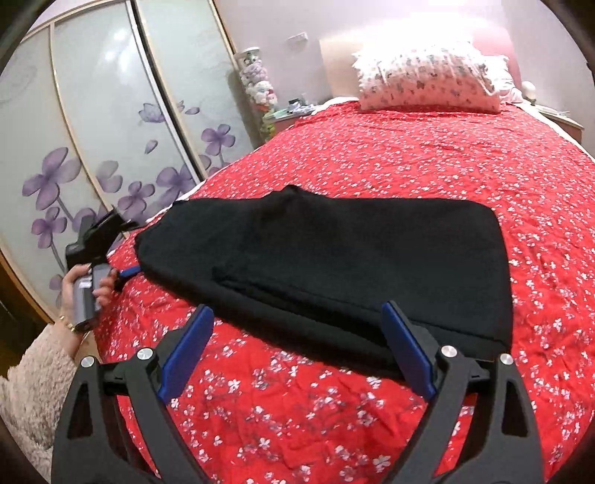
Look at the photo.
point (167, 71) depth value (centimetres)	116.4
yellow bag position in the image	Not in frame
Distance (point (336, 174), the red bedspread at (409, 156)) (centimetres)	17.1
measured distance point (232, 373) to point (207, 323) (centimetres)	7.6
